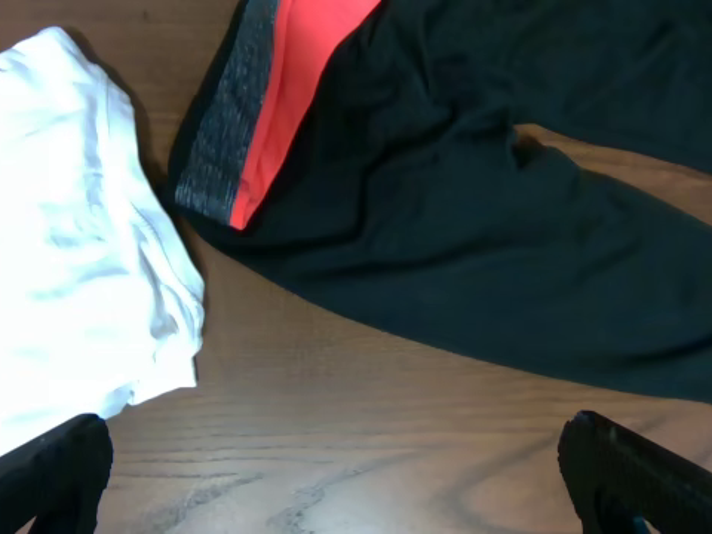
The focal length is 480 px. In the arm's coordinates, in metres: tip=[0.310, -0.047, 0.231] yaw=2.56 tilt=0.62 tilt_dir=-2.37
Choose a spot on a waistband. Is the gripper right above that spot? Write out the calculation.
Waistband: at (252, 119)
Spot straight below the gripper: (279, 367)
Error right in the picture ≈ -0.023 m
Error up in the picture ≈ 0.170 m
Picture right, in the arm's axes = (cos(yaw), sin(yaw)) = (cos(2.56), sin(2.56)) = (-0.836, 0.549)
Picture up, in the arm's axes = (-sin(yaw), cos(yaw)) = (-0.549, -0.836)
Move = error right × picture right + error up × picture up = -0.023 × (-0.836, 0.549) + 0.170 × (-0.549, -0.836) = (-0.074, -0.155) m
New position = tip + move = (0.310, -0.047) + (-0.074, -0.155) = (0.236, -0.202) m
Length of the move = √((-0.074)² + (-0.155)²) = 0.172 m
Lined up (within 0.02 m)? 0.172 ≥ 0.02, so no
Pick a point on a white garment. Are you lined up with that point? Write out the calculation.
White garment: at (9, 239)
Spot straight below the gripper: (279, 367)
Error right in the picture ≈ -0.146 m
Error up in the picture ≈ 0.069 m
Picture right, in the arm's axes = (cos(yaw), sin(yaw)) = (cos(2.56), sin(2.56)) = (-0.836, 0.549)
Picture up, in the arm's axes = (-sin(yaw), cos(yaw)) = (-0.549, -0.836)
Move = error right × picture right + error up × picture up = -0.146 × (-0.836, 0.549) + 0.069 × (-0.549, -0.836) = (0.084, -0.138) m
New position = tip + move = (0.310, -0.047) + (0.084, -0.138) = (0.394, -0.185) m
Length of the move = √(0.084² + (-0.138)²) = 0.162 m
Lined up (within 0.02 m)? 0.162 ≥ 0.02, so no
